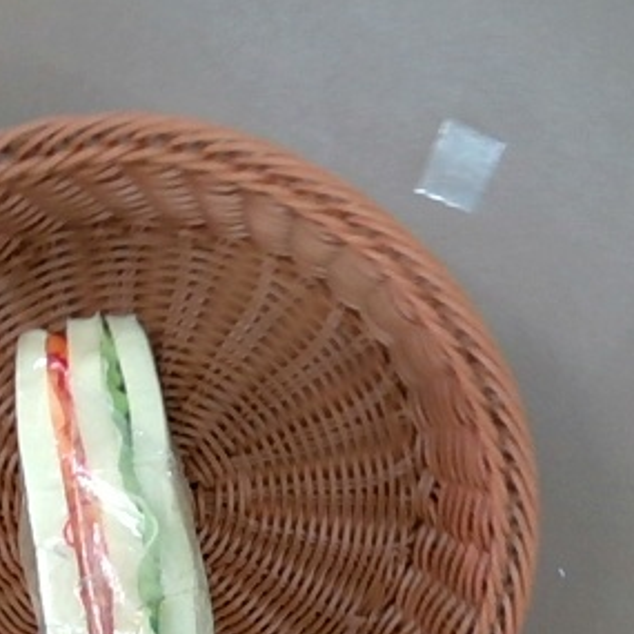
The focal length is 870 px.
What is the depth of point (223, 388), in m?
0.35
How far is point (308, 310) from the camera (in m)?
0.34
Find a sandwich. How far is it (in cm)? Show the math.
Position in the image: (110, 541)
Endpoints: (29, 552), (189, 524)
Size in pixels = sqrt((189 - 29)^2 + (552 - 524)^2) = 162 px
True size ≈ 5.2 cm
Depth = focal length * true size / size in pixels = 870 * 5.2 / 162 = 27.9 cm
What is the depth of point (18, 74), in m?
0.34
